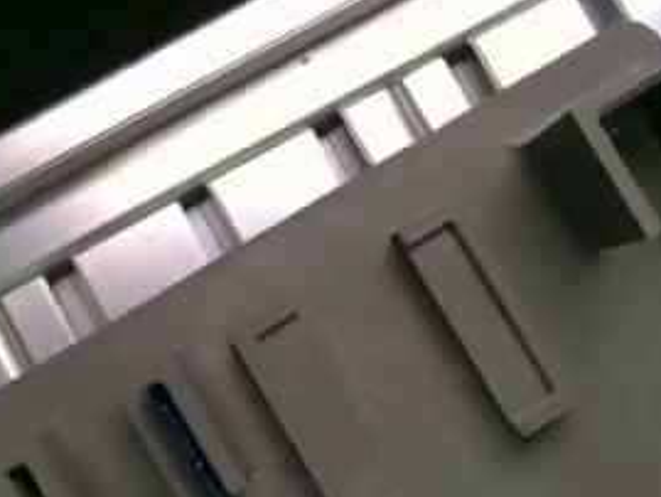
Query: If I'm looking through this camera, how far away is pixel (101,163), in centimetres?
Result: 25.3 centimetres
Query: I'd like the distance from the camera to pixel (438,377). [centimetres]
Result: 24.6 centimetres
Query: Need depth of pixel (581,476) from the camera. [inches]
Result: 9.7 inches
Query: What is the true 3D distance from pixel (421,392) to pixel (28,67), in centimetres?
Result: 91.7 centimetres
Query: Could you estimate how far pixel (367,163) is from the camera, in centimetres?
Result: 25.6 centimetres
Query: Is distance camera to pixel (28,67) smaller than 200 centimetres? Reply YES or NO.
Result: YES
